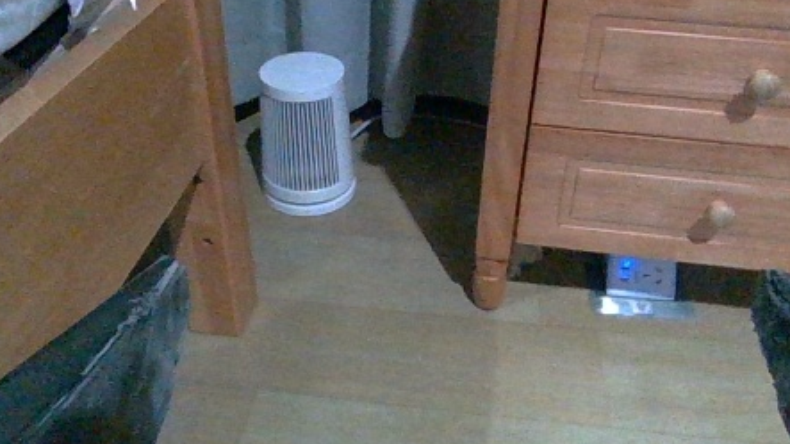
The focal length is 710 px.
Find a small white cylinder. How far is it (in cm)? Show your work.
Position in the image: (309, 175)
Edge pixels: (304, 52), (309, 214)
Span in pixels = √((309 − 304)² + (214 − 52)²) = 162 px
Physical span ≈ 21.3 cm
Distance = focal length × physical span ÷ span in pixels = 710 × 21.3 ÷ 162 = 93.4 cm
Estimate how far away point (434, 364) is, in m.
0.731
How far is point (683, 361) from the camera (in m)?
0.735
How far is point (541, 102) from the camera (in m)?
0.633
